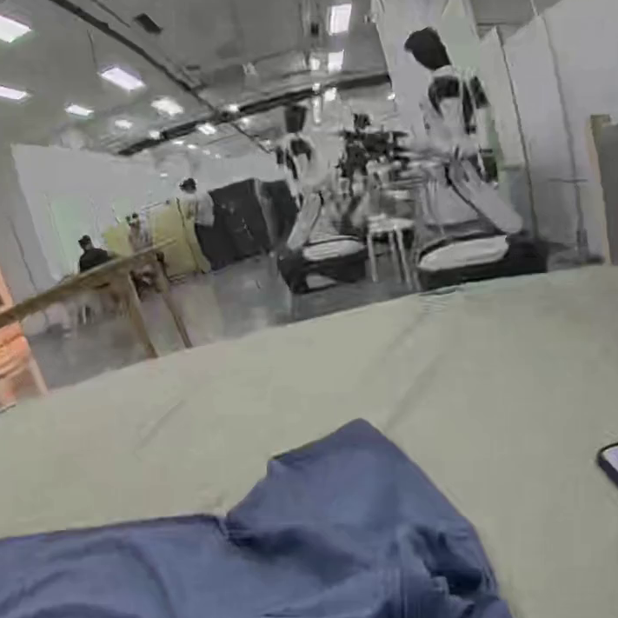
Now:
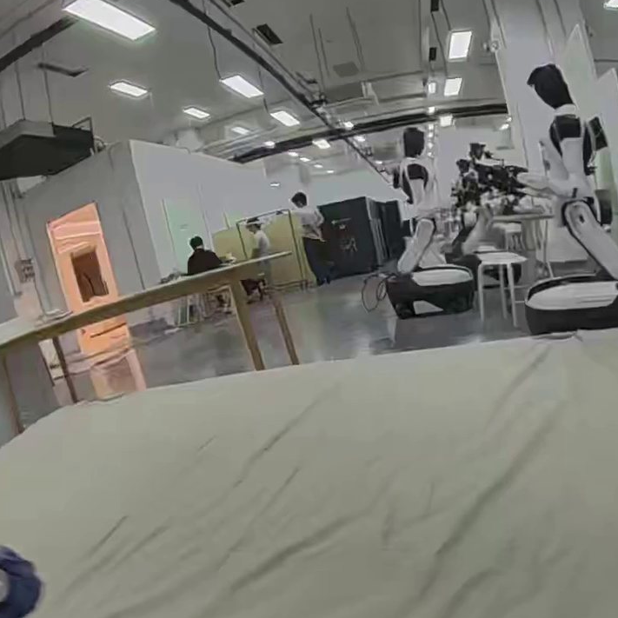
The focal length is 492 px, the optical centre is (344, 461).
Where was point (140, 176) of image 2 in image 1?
[24, 181]
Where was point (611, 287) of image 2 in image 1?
[501, 241]
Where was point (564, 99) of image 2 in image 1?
[442, 61]
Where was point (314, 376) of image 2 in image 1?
[205, 358]
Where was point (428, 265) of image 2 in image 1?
[318, 239]
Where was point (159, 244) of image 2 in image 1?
[48, 248]
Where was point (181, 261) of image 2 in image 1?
[72, 262]
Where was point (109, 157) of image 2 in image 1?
out of view
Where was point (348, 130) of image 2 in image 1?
[232, 113]
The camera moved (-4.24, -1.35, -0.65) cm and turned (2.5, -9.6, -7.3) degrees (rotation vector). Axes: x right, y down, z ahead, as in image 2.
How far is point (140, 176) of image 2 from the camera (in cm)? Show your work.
Match in image 1: (24, 181)
Lens distortion: too large to triangulate
Depth ~ 604.3 cm
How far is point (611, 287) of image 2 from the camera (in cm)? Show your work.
Match in image 1: (501, 241)
Lens distortion: too large to triangulate
Depth ~ 218.1 cm
